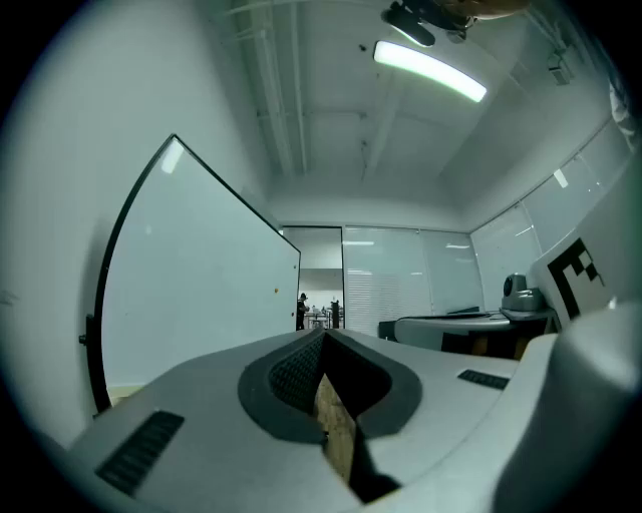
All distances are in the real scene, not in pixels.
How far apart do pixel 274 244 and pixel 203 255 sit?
1.685ft

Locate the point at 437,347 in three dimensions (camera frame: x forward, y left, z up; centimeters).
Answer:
(9.0, -9.0, -7.2)

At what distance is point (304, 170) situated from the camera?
246.5 centimetres

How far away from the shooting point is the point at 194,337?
37.5 cm

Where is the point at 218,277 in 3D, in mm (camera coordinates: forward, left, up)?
(511, 398, -85)

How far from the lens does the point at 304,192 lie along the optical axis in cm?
239.7

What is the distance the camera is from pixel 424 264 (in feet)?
6.764

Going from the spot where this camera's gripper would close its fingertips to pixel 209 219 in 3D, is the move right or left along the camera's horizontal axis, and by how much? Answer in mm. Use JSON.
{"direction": "left", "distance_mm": 427}

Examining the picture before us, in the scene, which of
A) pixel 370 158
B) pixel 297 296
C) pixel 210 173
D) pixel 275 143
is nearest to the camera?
pixel 210 173

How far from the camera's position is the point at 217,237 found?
0.517 metres

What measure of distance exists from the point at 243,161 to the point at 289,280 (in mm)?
1416

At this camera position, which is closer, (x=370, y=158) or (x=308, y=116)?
(x=308, y=116)

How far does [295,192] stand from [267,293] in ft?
6.579

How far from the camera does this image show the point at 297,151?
86.85 inches

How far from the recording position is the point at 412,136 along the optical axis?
1.915 metres

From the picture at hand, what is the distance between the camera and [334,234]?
3.892 m

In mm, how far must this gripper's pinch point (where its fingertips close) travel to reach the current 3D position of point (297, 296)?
1213

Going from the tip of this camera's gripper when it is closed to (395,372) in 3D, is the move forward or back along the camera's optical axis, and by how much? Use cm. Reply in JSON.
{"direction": "back", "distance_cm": 6.1}

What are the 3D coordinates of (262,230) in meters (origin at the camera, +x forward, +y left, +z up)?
(0.822, 0.341, 0.137)

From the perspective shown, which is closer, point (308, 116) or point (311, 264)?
point (308, 116)

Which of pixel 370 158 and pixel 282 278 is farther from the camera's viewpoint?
pixel 370 158

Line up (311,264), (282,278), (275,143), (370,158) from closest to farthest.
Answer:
(282,278) < (275,143) < (370,158) < (311,264)

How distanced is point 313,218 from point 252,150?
1256 millimetres

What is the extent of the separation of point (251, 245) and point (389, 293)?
1.845 metres

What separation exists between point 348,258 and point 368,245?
359 millimetres

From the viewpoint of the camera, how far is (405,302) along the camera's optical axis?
1884 mm

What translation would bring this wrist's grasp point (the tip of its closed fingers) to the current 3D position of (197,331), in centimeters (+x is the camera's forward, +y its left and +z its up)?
(28.1, 42.7, -20.3)
